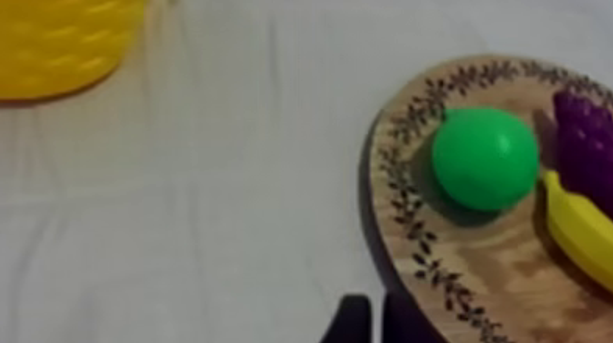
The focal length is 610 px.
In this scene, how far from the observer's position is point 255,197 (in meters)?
0.376

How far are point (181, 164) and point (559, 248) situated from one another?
25.4cm

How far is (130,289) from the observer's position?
32.3 centimetres

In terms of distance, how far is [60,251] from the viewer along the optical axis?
331 millimetres

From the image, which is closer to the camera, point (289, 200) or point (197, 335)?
point (197, 335)

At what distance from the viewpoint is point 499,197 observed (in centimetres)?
35.6

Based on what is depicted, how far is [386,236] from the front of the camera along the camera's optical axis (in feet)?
1.164

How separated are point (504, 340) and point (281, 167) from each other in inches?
6.98

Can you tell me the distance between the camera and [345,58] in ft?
1.567

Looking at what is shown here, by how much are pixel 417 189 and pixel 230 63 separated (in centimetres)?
17.6

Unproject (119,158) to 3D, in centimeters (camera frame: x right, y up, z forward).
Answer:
(-12.3, 1.0, 38.4)

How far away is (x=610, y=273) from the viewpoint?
0.342m

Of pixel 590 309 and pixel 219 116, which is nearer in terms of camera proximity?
pixel 590 309

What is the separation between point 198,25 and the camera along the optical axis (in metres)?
0.485

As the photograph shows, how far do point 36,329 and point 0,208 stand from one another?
0.090 metres

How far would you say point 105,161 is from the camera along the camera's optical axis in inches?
14.98

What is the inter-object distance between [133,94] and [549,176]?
0.999 ft

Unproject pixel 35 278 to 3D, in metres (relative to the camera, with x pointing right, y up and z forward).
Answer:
(-0.157, -0.059, 0.317)

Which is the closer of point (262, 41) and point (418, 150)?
point (418, 150)

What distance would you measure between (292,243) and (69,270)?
133 mm

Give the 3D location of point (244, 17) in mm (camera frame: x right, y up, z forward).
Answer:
(-54, 129, 498)

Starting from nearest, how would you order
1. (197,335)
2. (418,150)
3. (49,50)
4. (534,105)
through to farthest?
(197,335) → (49,50) → (418,150) → (534,105)

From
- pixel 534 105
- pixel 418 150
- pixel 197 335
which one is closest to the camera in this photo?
pixel 197 335
